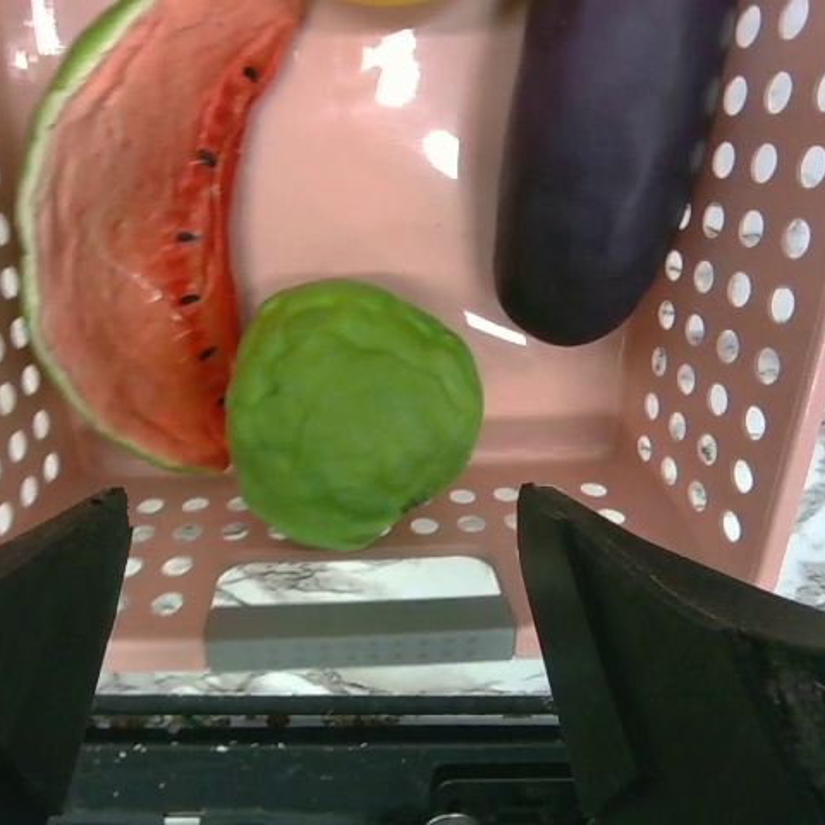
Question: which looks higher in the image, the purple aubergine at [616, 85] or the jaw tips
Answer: the purple aubergine at [616, 85]

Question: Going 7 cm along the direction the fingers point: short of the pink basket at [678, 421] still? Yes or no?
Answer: no

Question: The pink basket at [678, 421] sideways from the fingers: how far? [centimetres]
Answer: right 10.4 cm

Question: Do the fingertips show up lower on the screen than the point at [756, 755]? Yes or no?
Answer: no

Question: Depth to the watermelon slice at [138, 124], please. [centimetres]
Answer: 17.1 cm

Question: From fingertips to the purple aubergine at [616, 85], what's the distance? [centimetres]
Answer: 12.0 cm

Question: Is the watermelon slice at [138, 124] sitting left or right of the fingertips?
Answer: left

